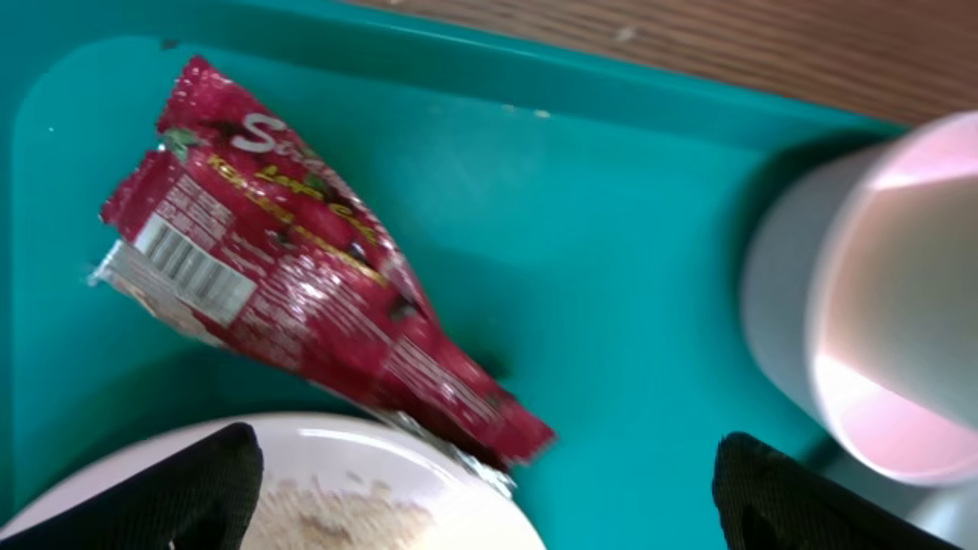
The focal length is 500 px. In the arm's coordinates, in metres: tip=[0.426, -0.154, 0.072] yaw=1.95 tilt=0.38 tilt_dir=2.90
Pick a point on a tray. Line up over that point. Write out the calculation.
Tray: at (569, 174)
Going straight down, the gripper lands at: (448, 368)
Error right in the image ≈ 0.045 m
Error up in the image ≈ 0.056 m
Image right, in the arm's axes = (cos(yaw), sin(yaw)) = (cos(1.95), sin(1.95)) = (-0.370, 0.929)
Image up, in the arm's axes = (-sin(yaw), cos(yaw)) = (-0.929, -0.370)
Move = error right × image right + error up × image up = 0.045 × (-0.370, 0.929) + 0.056 × (-0.929, -0.370) = (-0.069, 0.021) m
Goal = tip + move = (0.426, -0.154) + (-0.069, 0.021) = (0.357, -0.133) m
Distance to move = √((-0.069)² + 0.021²) = 0.072 m
Lined up to begin with (within 0.02 m)? 0.072 ≥ 0.02, so no
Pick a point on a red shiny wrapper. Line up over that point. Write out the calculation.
Red shiny wrapper: at (255, 257)
Going straight down, the gripper lands at: (448, 368)
Error right in the image ≈ -0.050 m
Error up in the image ≈ 0.033 m
Image right, in the arm's axes = (cos(yaw), sin(yaw)) = (cos(1.95), sin(1.95)) = (-0.370, 0.929)
Image up, in the arm's axes = (-sin(yaw), cos(yaw)) = (-0.929, -0.370)
Move = error right × image right + error up × image up = -0.050 × (-0.370, 0.929) + 0.033 × (-0.929, -0.370) = (-0.012, -0.059) m
Goal = tip + move = (0.426, -0.154) + (-0.012, -0.059) = (0.414, -0.213) m
Distance to move = √((-0.012)² + (-0.059)²) = 0.060 m
Lined up to begin with (within 0.02 m)? 0.060 ≥ 0.02, so no
